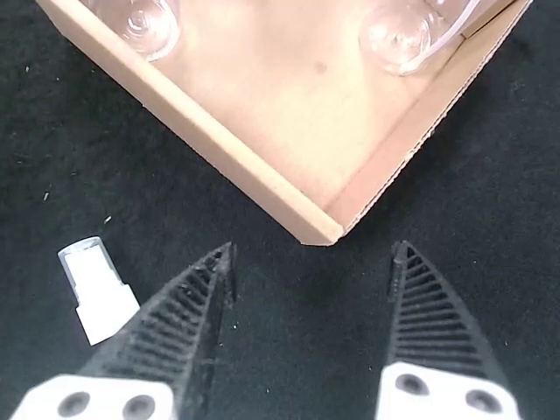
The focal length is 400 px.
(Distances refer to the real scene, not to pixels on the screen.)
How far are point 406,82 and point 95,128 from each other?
0.157m

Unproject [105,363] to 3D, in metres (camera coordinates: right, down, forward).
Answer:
(-0.034, 0.032, 0.080)

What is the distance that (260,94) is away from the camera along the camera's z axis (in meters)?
0.197

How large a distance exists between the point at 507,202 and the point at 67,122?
0.743 ft

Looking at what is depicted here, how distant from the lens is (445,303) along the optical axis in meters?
0.099

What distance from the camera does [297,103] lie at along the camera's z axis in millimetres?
199

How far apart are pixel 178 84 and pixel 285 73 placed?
5.3cm

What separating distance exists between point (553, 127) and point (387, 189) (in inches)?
4.26

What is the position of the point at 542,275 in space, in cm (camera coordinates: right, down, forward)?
(14.4, 3.8, 21.4)

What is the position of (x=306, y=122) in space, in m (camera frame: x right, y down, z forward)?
(0.016, -0.041, 0.199)

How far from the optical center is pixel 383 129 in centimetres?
20.4

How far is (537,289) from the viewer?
0.213m

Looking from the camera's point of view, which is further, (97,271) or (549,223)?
(549,223)

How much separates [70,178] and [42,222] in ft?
0.076

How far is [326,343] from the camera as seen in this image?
192 mm

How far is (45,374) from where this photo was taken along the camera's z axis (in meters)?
0.173

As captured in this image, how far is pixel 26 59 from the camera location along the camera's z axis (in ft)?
0.603

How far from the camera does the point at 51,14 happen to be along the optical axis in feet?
0.525
